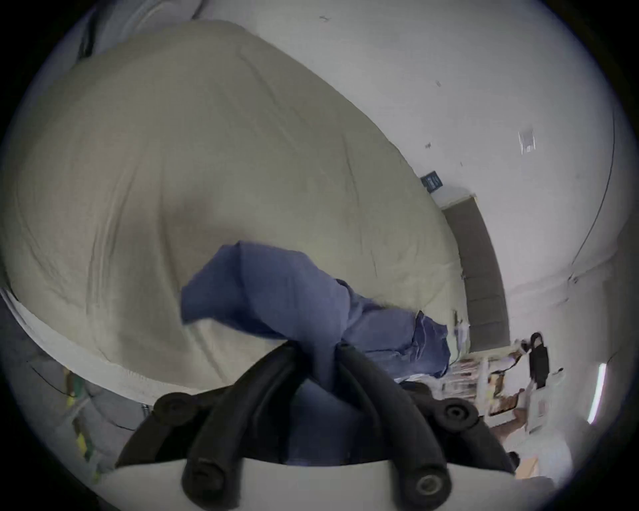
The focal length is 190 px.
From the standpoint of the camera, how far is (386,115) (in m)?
0.834

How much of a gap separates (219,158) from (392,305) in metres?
0.427

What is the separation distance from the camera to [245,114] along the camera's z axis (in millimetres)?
263

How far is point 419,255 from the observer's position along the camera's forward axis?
599 mm

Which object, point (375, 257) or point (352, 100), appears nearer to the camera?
point (375, 257)

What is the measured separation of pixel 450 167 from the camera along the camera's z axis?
104.1 cm

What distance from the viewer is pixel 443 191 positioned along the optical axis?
1.241 meters

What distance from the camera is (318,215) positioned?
31.1 cm

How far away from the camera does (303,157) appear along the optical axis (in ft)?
1.076

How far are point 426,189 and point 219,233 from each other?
1354mm

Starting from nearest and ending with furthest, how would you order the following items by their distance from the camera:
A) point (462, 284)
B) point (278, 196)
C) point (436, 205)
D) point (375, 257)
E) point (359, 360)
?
point (359, 360), point (278, 196), point (375, 257), point (462, 284), point (436, 205)

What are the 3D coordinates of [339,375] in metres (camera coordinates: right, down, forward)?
(0.009, 0.055, 0.075)

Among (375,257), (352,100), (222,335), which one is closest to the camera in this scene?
(222,335)

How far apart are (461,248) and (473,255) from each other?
0.104 meters

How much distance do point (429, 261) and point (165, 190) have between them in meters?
0.793

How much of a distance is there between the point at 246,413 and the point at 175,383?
0.522 feet

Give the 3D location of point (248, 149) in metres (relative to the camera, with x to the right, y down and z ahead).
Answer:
(-0.111, -0.167, 0.252)

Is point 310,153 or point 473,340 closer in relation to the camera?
point 310,153

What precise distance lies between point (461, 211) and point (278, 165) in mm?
1474

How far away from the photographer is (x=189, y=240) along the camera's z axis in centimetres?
17.3

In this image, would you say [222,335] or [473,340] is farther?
[473,340]

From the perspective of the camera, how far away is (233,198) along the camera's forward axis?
219 millimetres

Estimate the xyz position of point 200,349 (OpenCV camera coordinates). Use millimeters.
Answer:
(-121, 94, 152)
